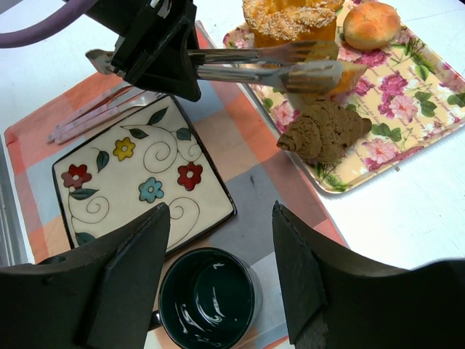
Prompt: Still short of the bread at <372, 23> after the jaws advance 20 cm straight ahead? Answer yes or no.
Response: Yes.

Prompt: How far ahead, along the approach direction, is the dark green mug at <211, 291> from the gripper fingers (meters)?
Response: ~0.020 m.

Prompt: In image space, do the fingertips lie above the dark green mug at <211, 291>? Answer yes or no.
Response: Yes.

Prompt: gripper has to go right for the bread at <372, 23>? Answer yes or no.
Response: Yes.

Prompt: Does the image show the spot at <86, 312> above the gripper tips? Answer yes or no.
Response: No.

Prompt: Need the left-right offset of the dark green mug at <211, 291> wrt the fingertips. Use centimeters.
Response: 1.8 cm left.

